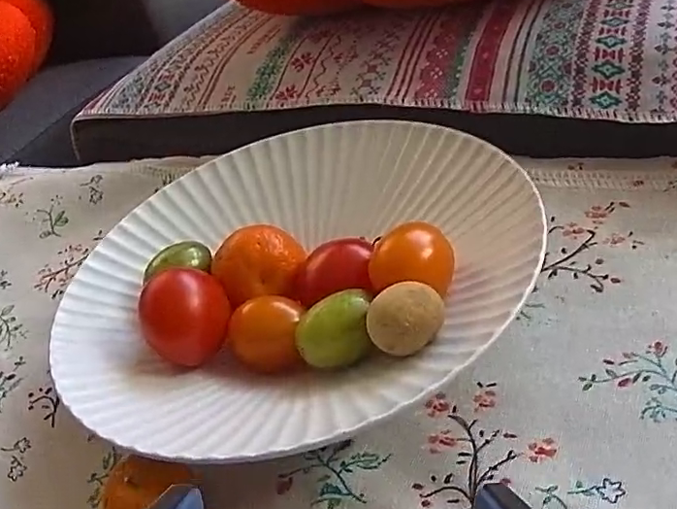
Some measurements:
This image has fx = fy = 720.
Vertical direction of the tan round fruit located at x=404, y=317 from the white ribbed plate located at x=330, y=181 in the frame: down
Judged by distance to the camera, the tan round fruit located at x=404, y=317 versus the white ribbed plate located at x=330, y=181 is closer.
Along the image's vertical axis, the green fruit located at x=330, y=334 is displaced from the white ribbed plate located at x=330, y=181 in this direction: down.
